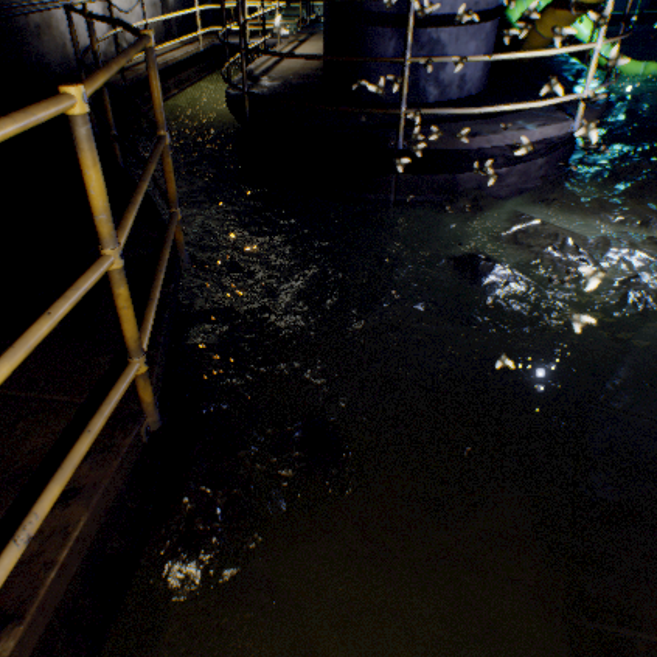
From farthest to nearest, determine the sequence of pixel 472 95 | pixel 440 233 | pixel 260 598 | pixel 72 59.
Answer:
pixel 72 59
pixel 472 95
pixel 440 233
pixel 260 598

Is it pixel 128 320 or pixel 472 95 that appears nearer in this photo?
pixel 128 320

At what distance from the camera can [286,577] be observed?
2538 millimetres

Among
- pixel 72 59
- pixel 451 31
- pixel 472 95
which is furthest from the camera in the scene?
pixel 72 59

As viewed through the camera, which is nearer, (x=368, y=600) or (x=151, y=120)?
(x=368, y=600)

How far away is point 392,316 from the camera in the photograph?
13.7 ft

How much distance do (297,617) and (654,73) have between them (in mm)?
12133

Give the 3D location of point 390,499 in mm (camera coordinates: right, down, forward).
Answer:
(313, 894, 2888)

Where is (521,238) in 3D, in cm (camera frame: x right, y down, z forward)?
(170, -84, 463)

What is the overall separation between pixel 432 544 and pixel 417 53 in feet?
16.5

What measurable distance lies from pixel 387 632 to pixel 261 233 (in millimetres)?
3808

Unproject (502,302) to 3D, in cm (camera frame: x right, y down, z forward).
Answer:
(134, -24, 410)

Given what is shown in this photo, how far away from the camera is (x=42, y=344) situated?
2.26 m

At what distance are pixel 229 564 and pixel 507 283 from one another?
2961 mm

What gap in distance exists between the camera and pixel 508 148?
4968mm

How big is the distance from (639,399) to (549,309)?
97 cm

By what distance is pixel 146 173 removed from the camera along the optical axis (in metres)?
2.06

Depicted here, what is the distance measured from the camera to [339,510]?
2819 millimetres

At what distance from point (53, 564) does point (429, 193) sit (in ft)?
15.7

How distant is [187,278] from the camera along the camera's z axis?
4.52 metres

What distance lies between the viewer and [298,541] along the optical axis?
8.78 ft

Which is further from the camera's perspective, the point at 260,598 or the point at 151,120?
the point at 151,120

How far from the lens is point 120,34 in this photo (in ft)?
30.2
